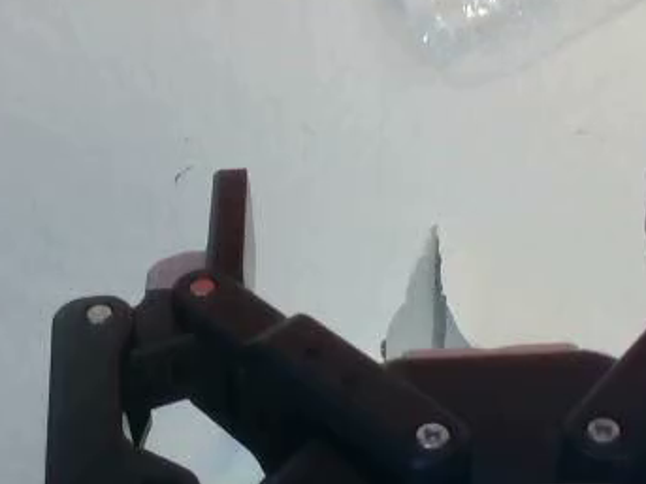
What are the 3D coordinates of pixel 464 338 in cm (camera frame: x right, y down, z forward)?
(9.2, 6.3, 74.4)

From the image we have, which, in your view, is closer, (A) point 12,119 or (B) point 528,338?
(A) point 12,119

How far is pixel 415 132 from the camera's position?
64.3cm

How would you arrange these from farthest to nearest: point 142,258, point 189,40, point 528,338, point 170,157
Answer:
point 528,338 → point 142,258 → point 170,157 → point 189,40

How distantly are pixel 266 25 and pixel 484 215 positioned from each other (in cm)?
18.1

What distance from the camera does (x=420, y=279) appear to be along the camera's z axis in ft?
2.349

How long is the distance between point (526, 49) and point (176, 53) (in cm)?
18.1

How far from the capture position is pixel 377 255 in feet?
2.306

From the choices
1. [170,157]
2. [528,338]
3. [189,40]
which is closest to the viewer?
[189,40]

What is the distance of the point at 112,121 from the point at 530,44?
0.225 metres

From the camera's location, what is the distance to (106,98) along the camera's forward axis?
0.621m

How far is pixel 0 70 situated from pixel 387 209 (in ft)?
0.750

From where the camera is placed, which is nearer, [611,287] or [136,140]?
[136,140]

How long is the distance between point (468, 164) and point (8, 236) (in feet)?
0.897

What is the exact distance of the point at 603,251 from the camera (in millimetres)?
709

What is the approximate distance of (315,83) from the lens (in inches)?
24.38

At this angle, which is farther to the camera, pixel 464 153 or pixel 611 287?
pixel 611 287

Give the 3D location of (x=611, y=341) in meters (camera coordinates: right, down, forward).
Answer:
(0.191, 0.066, 0.760)

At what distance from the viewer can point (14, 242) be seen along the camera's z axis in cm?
68.6

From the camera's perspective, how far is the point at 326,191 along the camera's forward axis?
2.192 feet

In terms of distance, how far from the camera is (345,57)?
0.609 m

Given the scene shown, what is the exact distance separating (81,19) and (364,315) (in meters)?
0.263

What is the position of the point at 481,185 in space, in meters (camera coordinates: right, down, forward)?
(0.092, -0.033, 0.670)
